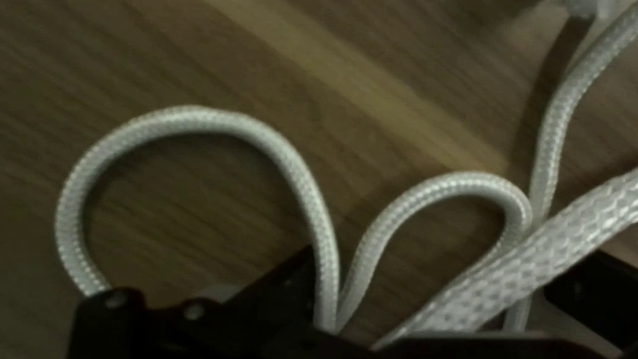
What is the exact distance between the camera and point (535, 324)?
0.152 m

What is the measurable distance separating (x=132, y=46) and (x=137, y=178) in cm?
3.6

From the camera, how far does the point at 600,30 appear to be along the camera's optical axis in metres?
0.120

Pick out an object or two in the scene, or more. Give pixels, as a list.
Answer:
- thick braided rope [517, 271]

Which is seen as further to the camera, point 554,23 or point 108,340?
point 554,23

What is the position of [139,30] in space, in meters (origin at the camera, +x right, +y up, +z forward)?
(-0.045, 0.038, 0.117)

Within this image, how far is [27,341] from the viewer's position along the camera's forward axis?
0.147m

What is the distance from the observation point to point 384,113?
126 millimetres

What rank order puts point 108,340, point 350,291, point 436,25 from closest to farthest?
point 108,340 < point 436,25 < point 350,291

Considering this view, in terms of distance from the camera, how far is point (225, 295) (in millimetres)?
117

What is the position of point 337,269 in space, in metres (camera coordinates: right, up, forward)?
(0.006, -0.027, 0.135)

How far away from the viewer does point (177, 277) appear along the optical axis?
0.465 feet

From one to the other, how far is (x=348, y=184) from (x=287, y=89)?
0.106 feet

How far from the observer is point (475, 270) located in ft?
0.453

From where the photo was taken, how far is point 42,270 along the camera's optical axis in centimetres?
13.9

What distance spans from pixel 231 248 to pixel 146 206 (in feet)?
0.089

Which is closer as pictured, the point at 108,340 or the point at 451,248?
the point at 108,340

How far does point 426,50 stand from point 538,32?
3.1 cm
